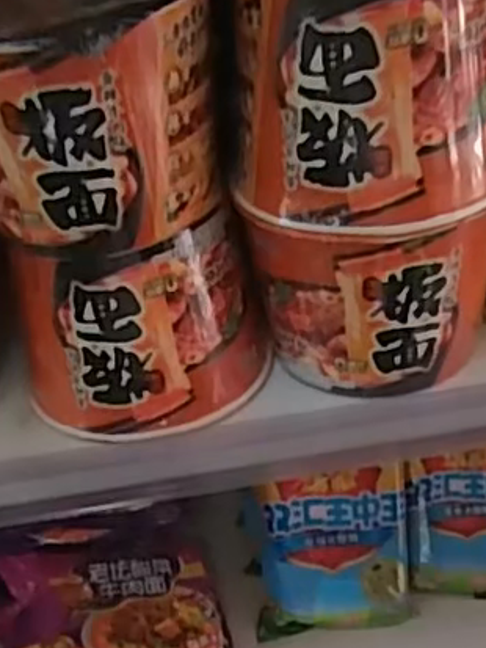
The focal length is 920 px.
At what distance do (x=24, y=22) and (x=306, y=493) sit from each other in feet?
1.394

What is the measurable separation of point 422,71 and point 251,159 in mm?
94

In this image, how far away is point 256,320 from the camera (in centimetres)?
52.6

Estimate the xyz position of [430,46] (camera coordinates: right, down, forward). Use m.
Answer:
(0.078, -0.115, 0.398)

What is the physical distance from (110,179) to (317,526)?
382 millimetres

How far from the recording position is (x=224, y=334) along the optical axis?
0.493m

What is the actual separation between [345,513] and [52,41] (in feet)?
1.474

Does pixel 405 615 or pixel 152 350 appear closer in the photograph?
pixel 152 350

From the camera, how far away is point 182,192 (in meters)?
0.439

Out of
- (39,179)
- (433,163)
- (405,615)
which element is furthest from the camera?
(405,615)

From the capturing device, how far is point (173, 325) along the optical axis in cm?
46.9

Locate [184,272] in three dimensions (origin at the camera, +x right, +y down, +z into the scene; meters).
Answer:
(-0.029, -0.025, 0.463)

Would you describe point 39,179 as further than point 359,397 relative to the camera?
No

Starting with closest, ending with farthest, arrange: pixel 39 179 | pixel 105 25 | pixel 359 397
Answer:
pixel 105 25 → pixel 39 179 → pixel 359 397

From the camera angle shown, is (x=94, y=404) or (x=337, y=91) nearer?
(x=337, y=91)

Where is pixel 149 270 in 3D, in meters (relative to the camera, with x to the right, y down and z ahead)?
(-0.046, -0.026, 0.454)

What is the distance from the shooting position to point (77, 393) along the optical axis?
0.484 metres

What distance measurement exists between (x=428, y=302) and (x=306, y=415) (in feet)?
0.307

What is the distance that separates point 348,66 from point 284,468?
0.360 m

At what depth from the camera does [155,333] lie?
0.467 meters

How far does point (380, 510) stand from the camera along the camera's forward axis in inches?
27.83

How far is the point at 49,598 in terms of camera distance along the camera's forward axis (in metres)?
0.691

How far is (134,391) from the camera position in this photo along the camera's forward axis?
0.479m
